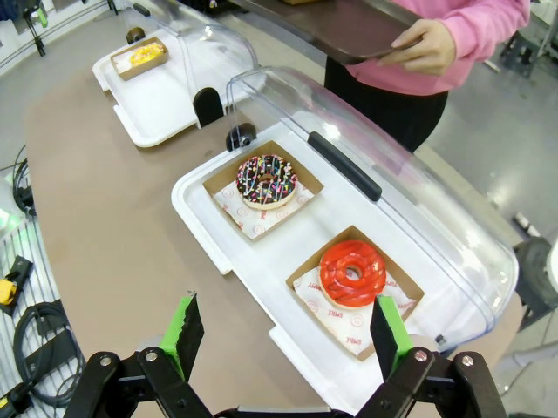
Q1. I'd like to know the distance between the spot at (488, 95) and the spot at (460, 270).
A. 1.48 m
B. 2.59 m
C. 4.52 m
D. 7.89 m
A1. B

Q2. I'd like to know the distance between the spot at (331, 194) and the spot at (354, 191).
A. 0.07 m
B. 0.04 m
C. 0.25 m
D. 0.13 m
A2. B

Q3. I'd like to know the distance between the spot at (511, 102) and the spot at (487, 178).
A. 1.94 m
B. 1.07 m
A3. B

Q4. If I'm looking through this camera, how far away is the spot at (487, 178)?
A. 0.90 m
B. 1.64 m
A4. B

